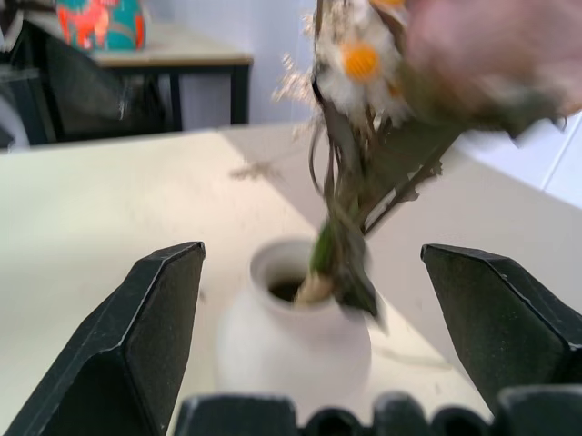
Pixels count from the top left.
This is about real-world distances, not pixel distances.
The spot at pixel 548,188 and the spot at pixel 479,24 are 60 centimetres apart.
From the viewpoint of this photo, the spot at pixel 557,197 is 54 centimetres away.
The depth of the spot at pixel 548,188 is 55 centimetres.
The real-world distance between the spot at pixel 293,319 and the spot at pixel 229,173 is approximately 41 centimetres.
